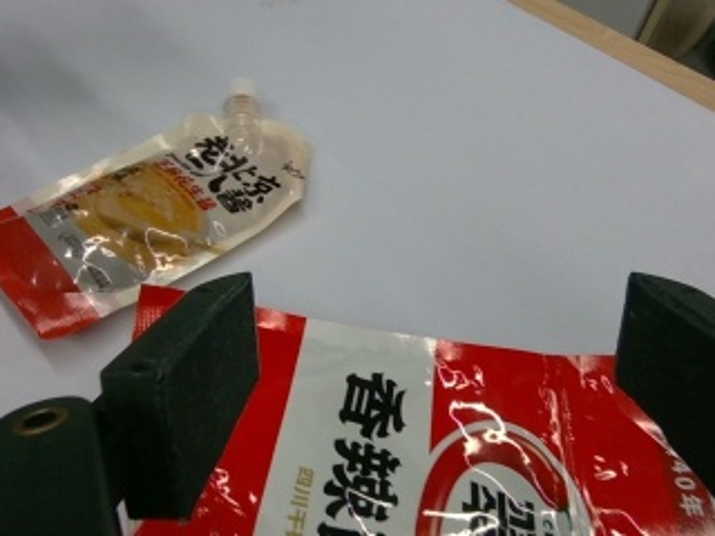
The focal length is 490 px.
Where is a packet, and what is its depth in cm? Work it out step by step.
Pixel: (139, 217)
Edges: (5, 290), (293, 132)
Size in pixels = sqrt((293 - 5)**2 + (290 - 132)**2) = 328 px
Real size ~ 15.8 cm
Depth = focal length * real size / size in pixels = 490 * 15.8 / 328 = 23.6 cm
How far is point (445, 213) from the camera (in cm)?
26.5
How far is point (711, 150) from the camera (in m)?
0.322
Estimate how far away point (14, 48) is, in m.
0.321
